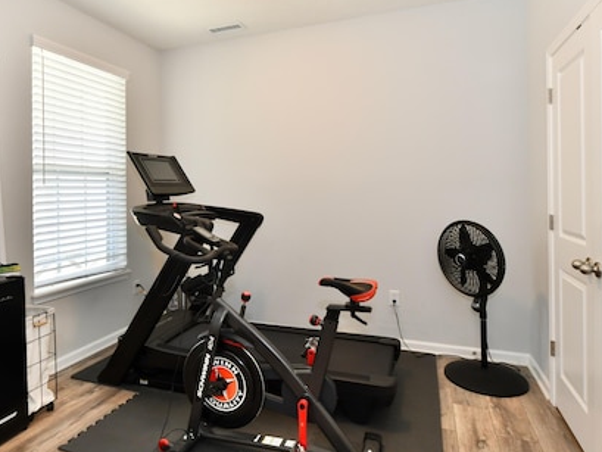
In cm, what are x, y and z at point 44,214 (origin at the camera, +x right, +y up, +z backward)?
(-190, 9, -279)

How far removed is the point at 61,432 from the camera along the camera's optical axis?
2181 mm

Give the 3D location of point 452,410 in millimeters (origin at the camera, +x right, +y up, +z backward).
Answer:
(900, -1095, -2496)

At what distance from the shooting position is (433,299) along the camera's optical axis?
329cm

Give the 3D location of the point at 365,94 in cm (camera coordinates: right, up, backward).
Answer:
(55, 114, -334)

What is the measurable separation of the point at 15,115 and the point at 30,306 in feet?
4.28

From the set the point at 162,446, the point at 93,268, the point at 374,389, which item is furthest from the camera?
the point at 93,268

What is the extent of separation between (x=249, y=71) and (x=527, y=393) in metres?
3.35

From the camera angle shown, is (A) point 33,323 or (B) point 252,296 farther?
(B) point 252,296

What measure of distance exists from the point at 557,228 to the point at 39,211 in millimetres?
3425

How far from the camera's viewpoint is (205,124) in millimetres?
3831

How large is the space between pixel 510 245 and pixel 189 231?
242 cm

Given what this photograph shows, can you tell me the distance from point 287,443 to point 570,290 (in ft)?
5.46

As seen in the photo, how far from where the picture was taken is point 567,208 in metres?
2.21

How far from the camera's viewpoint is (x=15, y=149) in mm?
2564

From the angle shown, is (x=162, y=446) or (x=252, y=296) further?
(x=252, y=296)

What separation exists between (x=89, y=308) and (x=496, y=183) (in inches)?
134

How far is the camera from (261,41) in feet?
11.8

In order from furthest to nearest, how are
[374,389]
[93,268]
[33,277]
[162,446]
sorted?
[93,268], [33,277], [374,389], [162,446]

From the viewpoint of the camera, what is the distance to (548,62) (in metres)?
2.43

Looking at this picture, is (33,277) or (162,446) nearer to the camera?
(162,446)

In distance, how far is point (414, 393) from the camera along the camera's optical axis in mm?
2660

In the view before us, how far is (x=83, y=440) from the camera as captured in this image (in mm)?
2093
